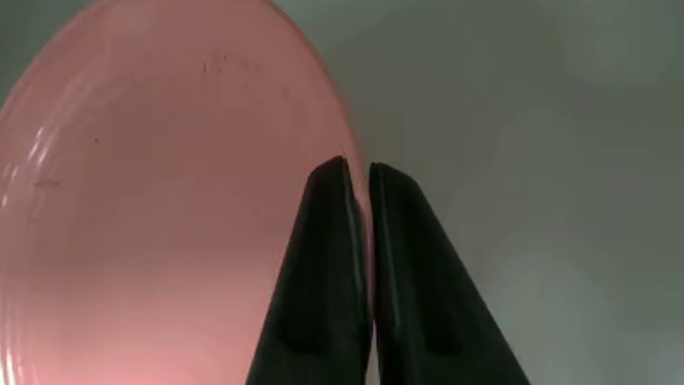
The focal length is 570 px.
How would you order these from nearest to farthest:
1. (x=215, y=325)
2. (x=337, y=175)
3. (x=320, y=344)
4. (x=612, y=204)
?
(x=320, y=344) < (x=337, y=175) < (x=215, y=325) < (x=612, y=204)

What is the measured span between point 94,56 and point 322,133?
3.46 inches

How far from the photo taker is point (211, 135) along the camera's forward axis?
156mm

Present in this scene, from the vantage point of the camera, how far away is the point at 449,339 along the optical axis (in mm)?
83

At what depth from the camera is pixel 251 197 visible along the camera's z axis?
5.84 inches

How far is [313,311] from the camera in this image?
0.085 meters

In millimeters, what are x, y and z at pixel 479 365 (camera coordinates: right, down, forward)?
(18, 23, 78)

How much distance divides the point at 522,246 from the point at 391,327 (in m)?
0.162

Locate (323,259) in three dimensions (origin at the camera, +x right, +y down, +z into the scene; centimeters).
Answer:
(-0.3, 1.1, 9.2)

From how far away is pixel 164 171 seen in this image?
0.546ft

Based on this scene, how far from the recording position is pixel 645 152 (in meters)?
0.251

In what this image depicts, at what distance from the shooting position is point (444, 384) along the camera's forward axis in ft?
0.243

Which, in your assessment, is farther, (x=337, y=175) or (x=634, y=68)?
(x=634, y=68)

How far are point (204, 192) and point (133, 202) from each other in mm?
29

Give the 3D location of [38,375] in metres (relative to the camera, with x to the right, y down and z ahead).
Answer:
(-0.097, 0.058, 0.176)

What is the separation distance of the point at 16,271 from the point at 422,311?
15.6 cm

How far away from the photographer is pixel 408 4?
0.302 m

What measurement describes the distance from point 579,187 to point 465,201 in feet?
0.157

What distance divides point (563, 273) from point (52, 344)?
18.3cm

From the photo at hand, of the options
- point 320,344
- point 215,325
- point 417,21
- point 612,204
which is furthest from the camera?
point 417,21

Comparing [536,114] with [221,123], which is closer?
[221,123]

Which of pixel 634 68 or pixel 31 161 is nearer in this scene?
pixel 31 161

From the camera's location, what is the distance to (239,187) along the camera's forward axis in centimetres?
15.1
